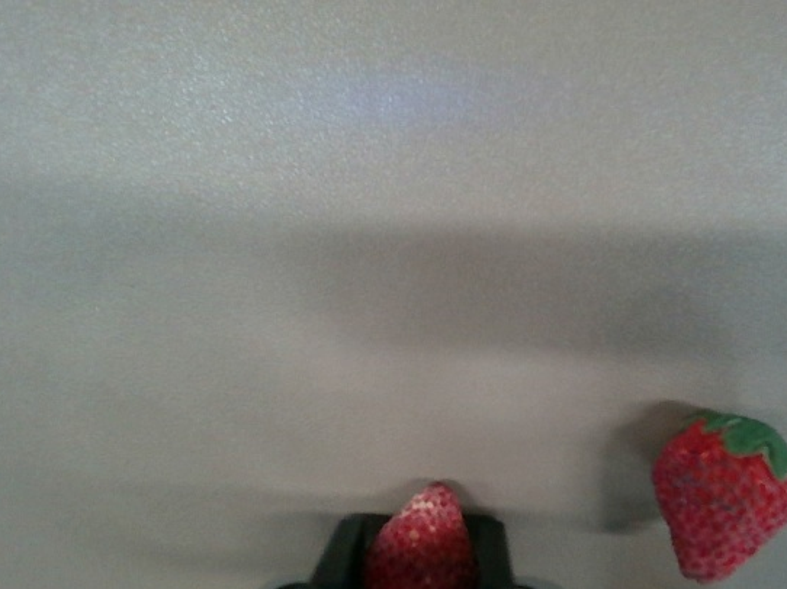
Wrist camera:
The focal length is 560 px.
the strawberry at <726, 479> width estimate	0.035 meters
